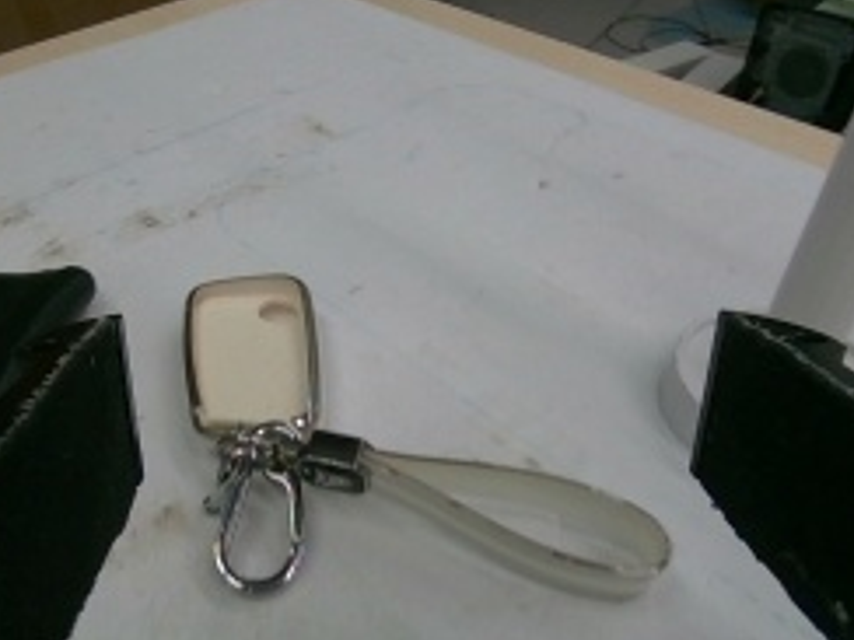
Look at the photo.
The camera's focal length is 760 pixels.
[request] To grasp the key fob, what opening width is needed?
[reply] 3.7 centimetres.
